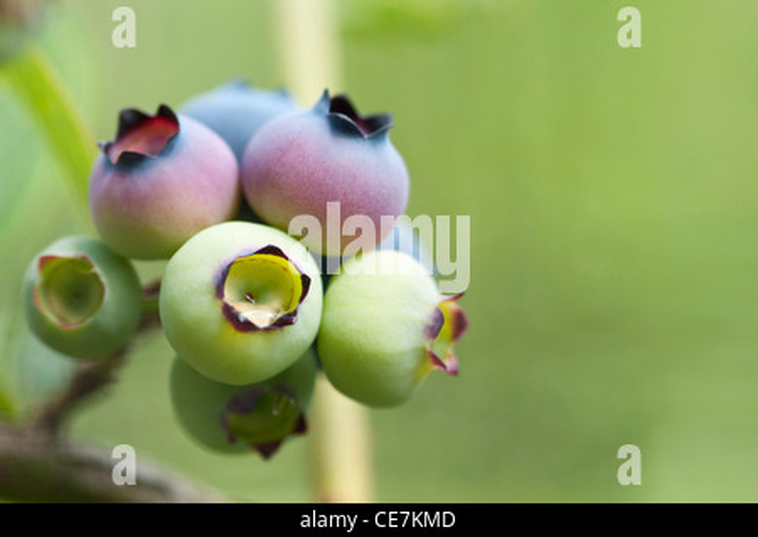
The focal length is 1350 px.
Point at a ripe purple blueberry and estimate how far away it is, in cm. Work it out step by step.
Location: (325, 169)
Opposite edges: (243, 167), (406, 172)
Span in the image = √((406 - 243)² + (172 - 167)²) = 163 px
Physical span ≈ 1.4 cm
Depth = focal length · physical span / span in the image = 1350 · 1.4 / 163 = 11.6 cm
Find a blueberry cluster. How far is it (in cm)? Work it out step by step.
Location: (250, 265)
Opposite edges: (95, 217), (465, 325)
Span in the image = √((465 - 95)² + (325 - 217)²) = 385 px
Physical span ≈ 3.3 cm
Depth = focal length · physical span / span in the image = 1350 · 3.3 / 385 = 11.6 cm
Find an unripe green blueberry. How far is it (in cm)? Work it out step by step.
Location: (241, 302)
Opposite edges: (170, 342), (312, 260)
Span in the image = √((312 - 170)² + (342 - 260)²) = 164 px
Physical span ≈ 1.3 cm
Depth = focal length · physical span / span in the image = 1350 · 1.3 / 164 = 10.7 cm
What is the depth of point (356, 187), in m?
0.12
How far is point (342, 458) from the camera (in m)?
0.16
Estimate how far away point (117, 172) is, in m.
0.12
